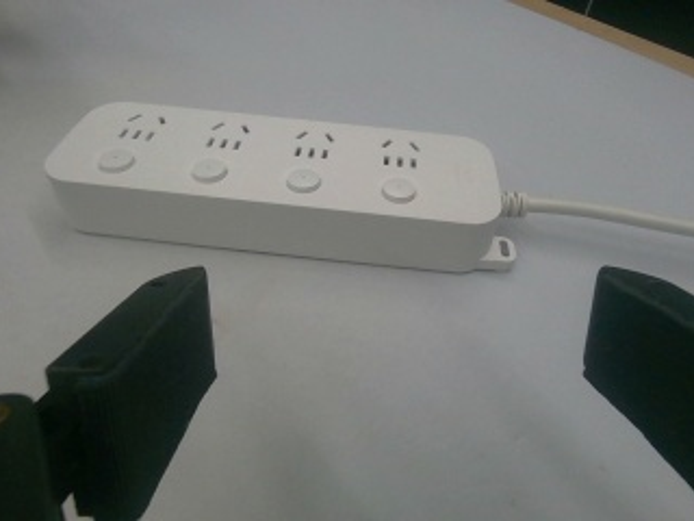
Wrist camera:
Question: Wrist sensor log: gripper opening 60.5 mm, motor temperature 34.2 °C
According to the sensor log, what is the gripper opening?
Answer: 60.5 mm

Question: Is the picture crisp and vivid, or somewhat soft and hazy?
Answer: Somewhat soft and hazy

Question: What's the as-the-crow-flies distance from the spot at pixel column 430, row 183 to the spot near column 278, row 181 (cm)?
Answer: 6.8

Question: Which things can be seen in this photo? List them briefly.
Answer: Power strip with a cable, two gripper fingers, pale tabletop

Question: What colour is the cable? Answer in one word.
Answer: White

